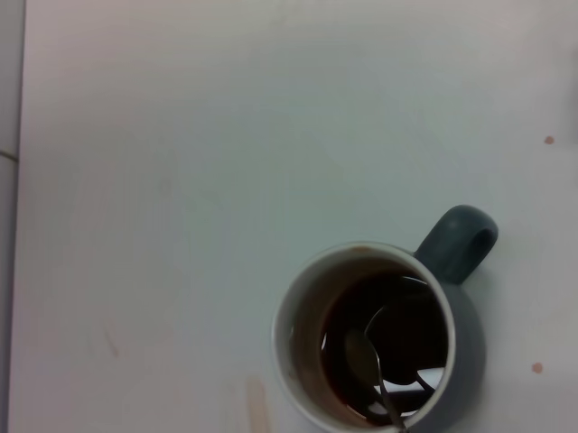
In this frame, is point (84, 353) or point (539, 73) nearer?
point (539, 73)

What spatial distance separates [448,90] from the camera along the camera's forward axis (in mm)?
327

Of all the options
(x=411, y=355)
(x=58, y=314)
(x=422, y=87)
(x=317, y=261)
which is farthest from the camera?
(x=58, y=314)

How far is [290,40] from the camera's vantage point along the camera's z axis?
382 millimetres

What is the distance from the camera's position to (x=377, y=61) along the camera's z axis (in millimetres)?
350

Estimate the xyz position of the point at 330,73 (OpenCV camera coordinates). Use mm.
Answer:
(31, -96, 362)

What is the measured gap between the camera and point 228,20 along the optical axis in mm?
409

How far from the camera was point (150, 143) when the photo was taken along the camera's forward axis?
40.8cm

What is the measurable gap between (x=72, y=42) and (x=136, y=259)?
0.687 feet

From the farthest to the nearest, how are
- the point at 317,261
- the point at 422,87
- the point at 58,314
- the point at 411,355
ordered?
the point at 58,314 > the point at 422,87 > the point at 411,355 > the point at 317,261

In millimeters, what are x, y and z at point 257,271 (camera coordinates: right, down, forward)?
(-16, 34, 346)

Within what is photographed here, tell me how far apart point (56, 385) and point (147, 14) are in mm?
289

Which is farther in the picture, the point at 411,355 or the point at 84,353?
the point at 84,353

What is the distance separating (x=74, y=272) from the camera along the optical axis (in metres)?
0.41

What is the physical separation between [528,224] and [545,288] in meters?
0.03

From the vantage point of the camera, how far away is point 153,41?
433mm

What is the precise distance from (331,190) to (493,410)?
149 mm

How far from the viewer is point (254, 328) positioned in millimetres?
337

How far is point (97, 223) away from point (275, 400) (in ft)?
0.62

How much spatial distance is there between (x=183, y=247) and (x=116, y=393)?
10.5 centimetres

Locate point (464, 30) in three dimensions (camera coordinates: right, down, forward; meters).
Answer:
(0.109, -0.114, 0.333)

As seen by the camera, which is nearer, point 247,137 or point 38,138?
point 247,137

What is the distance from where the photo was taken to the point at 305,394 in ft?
0.80
